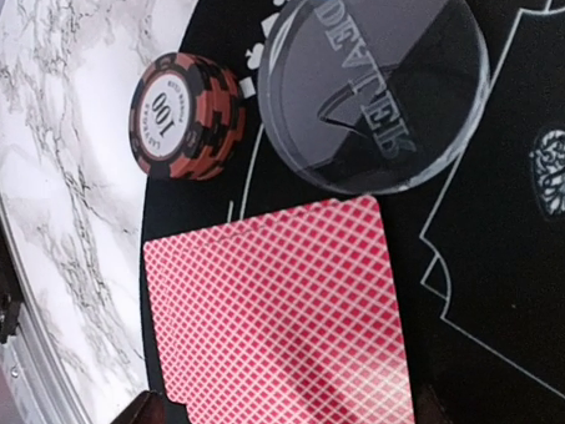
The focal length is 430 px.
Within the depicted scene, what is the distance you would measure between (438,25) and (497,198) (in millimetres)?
41

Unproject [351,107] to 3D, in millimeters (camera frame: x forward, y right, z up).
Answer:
(99, 16, 25)

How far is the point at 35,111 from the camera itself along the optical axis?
0.243 m

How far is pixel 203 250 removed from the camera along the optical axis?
0.457ft

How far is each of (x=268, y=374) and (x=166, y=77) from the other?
0.313 feet

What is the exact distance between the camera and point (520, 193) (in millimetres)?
83

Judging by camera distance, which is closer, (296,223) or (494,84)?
(494,84)

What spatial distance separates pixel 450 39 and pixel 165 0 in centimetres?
12.5

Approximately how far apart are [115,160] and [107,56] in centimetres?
5.3

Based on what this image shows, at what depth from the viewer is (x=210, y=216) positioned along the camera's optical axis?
13.9 cm

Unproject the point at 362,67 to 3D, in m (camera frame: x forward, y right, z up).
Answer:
(0.097, 0.019, 0.034)

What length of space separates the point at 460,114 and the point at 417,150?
0.013 metres

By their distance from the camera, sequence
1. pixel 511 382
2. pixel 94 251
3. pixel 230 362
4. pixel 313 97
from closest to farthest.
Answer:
1. pixel 511 382
2. pixel 313 97
3. pixel 230 362
4. pixel 94 251

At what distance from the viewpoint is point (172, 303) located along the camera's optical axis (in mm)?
150

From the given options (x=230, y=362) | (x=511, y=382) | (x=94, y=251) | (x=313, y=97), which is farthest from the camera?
(x=94, y=251)

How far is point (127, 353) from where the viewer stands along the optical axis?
6.95 inches

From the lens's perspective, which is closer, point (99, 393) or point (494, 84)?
point (494, 84)

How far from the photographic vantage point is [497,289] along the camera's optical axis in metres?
0.086

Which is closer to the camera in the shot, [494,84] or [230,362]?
[494,84]

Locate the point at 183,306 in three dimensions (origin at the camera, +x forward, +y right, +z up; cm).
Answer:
(14.6, -3.4, -3.3)

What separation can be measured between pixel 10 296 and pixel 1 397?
154 mm

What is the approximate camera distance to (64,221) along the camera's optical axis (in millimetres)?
212

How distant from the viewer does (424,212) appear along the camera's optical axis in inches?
3.80
